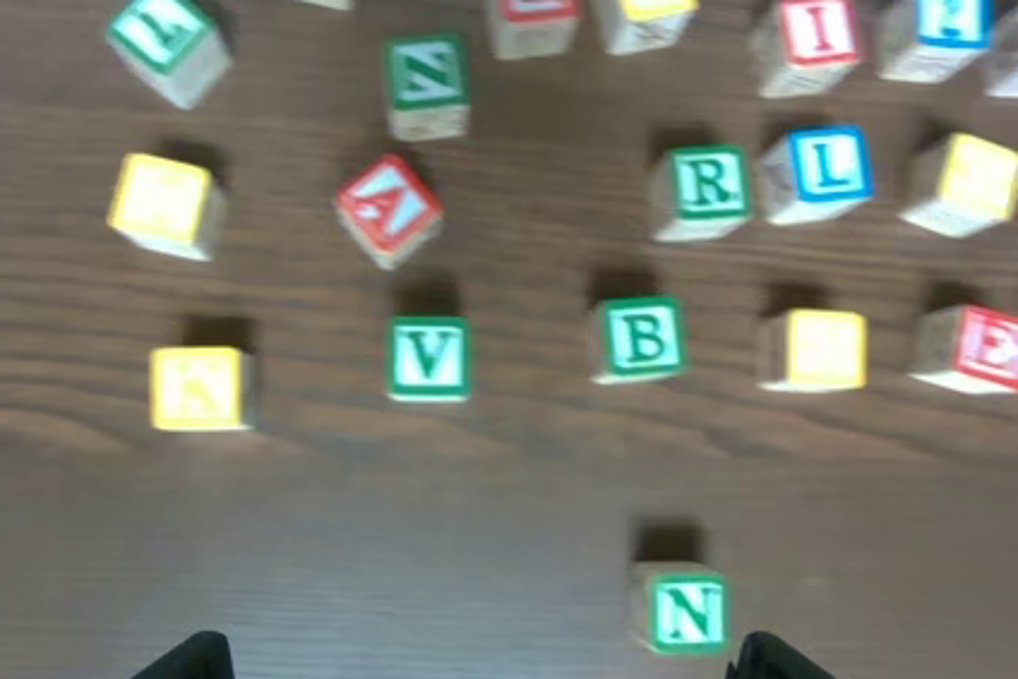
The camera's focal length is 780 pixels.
More than 2 cm wide: is that true of the yellow cube seen at (x=169, y=200)?
Answer: Yep.
In three-dimensional space, how far apart are the yellow block seen at (x=195, y=370) and the yellow cube seen at (x=169, y=200)? (in cm) A rough figure will do.
Answer: 7 cm.
The yellow block seen at (x=195, y=370): how wide? (in cm) A rough figure will do.
Answer: 3 cm.
Depth of the yellow cube seen at (x=169, y=200) from the viewer? (in cm) A rough figure will do.
Answer: 29 cm.
